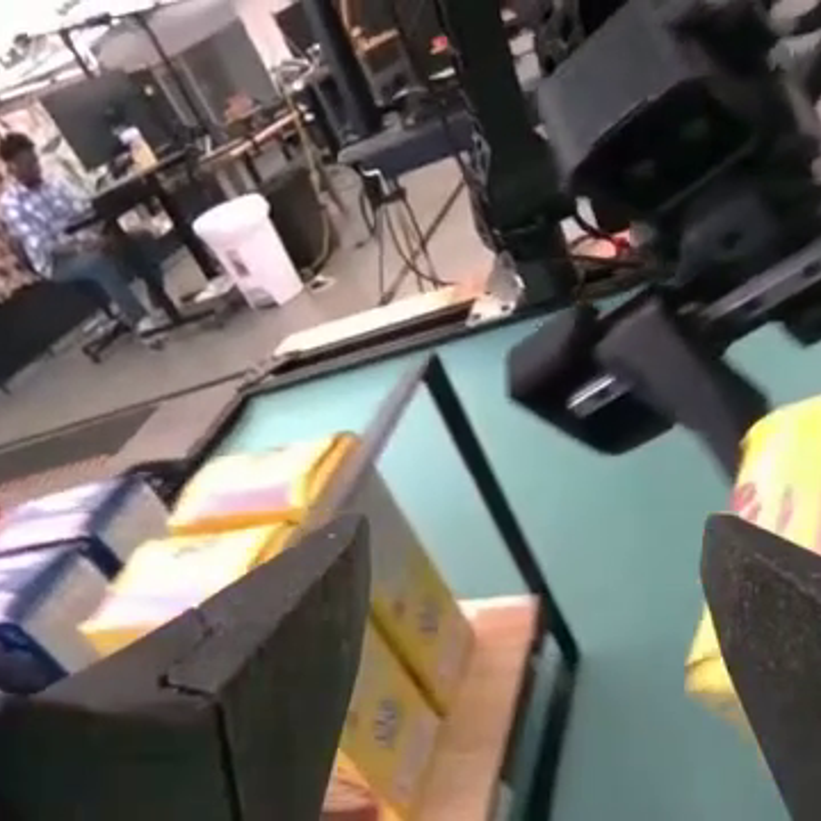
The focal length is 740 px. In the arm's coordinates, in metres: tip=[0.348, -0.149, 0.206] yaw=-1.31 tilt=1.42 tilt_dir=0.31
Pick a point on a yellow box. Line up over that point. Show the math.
Yellow box: pixel (183, 568)
Spot straight below the gripper: below the picture
Offset right in the picture: about -0.129 m
Offset up in the picture: about 0.102 m
Picture right, in the arm's axes = (cos(yaw), sin(yaw)) = (cos(-1.31), sin(-1.31)) = (0.258, -0.966)
Picture up, in the arm's axes = (-sin(yaw), cos(yaw)) = (0.966, 0.258)
Move = offset right * picture right + offset up * picture up = -0.129 * (0.258, -0.966) + 0.102 * (0.966, 0.258) = (0.065, 0.151) m
Goal = tip + move = (0.348, -0.149) + (0.065, 0.151) = (0.413, 0.002) m
Length of the move = sqrt(0.065^2 + 0.151^2) = 0.164 m
Lined up before the move (within 0.02 m)? 0.164 >= 0.02, so no
